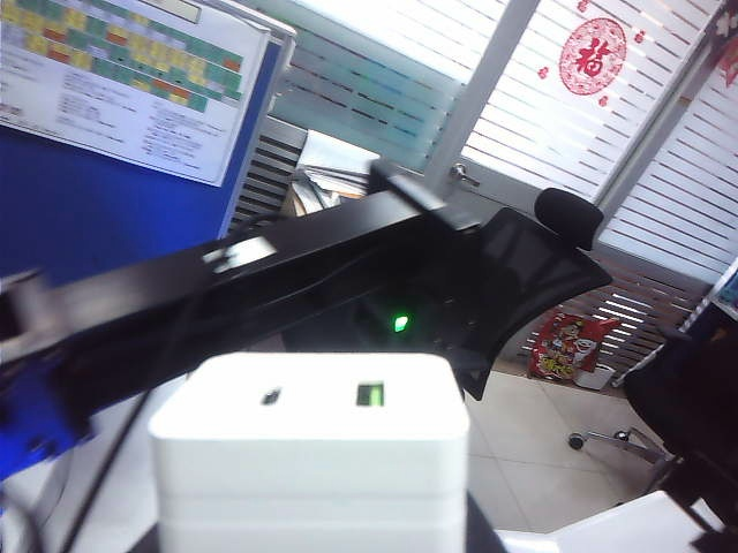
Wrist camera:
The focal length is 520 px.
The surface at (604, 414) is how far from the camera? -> Around 269.7 cm
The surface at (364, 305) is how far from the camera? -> Around 28.2 cm
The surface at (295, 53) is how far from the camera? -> Around 170.1 cm
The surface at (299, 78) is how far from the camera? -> Around 174.5 cm
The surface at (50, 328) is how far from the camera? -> Around 20.5 cm
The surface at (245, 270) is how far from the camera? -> Around 25.1 cm
